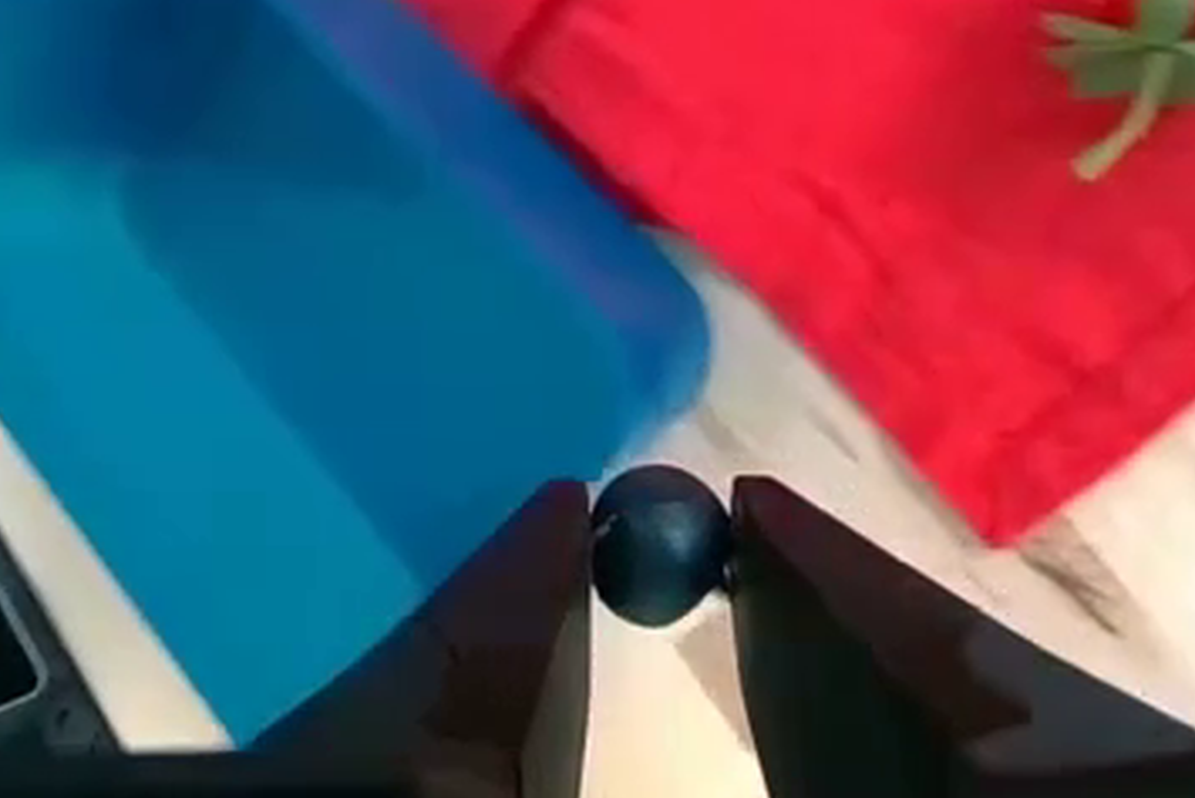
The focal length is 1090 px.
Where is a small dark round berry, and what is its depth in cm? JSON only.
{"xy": [658, 547], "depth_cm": 9.8}
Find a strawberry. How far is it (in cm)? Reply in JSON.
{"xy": [1173, 8], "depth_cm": 16.8}
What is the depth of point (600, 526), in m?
0.10
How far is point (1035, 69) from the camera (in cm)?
20.5
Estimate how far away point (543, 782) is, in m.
0.07
